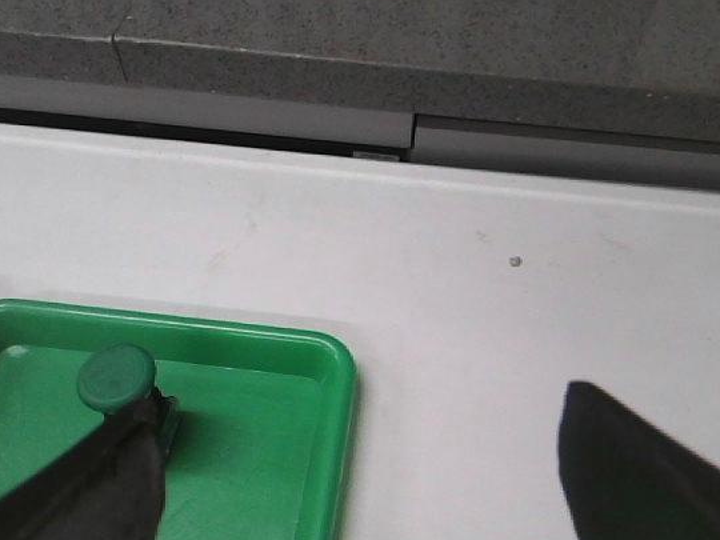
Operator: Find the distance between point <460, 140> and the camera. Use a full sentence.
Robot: The estimated depth of point <460, 140> from the camera is 0.537 metres.
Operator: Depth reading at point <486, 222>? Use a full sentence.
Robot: The distance between the lens and point <486, 222> is 0.511 metres.
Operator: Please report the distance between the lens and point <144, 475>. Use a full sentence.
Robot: Point <144, 475> lies at roughly 0.103 metres from the camera.
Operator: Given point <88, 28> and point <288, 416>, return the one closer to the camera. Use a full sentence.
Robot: Of point <288, 416> and point <88, 28>, the one nearer the lens is point <288, 416>.
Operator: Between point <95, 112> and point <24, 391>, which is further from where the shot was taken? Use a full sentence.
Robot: Ranking point <24, 391> and point <95, 112> by depth, the farther comes out as point <95, 112>.
